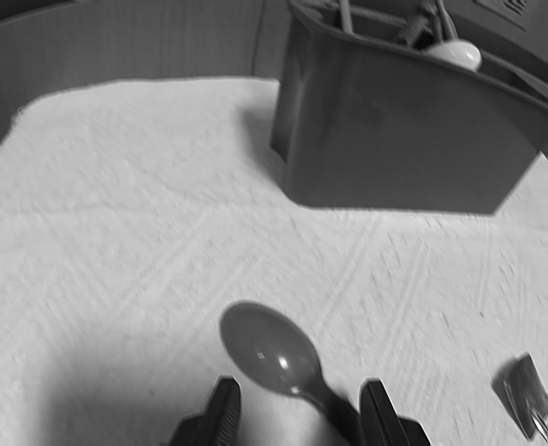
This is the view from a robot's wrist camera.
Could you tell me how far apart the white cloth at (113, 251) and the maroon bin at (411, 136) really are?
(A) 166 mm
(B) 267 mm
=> A
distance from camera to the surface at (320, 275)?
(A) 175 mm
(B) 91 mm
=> A
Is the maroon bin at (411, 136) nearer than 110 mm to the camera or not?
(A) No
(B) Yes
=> A
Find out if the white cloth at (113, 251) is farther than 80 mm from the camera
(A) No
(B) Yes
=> B
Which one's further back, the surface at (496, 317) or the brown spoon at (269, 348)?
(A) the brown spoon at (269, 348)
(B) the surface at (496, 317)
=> B
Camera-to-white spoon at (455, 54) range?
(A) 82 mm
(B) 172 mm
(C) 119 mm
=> B
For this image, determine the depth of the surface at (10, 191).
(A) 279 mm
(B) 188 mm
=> B
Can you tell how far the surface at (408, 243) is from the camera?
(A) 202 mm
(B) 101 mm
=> A
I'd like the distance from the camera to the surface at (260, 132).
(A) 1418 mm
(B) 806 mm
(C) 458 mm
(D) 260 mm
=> D
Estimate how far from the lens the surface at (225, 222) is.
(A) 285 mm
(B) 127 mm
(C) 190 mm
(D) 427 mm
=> C
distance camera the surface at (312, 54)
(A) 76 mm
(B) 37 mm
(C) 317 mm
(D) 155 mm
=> D
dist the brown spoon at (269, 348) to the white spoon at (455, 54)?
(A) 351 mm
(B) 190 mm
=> B
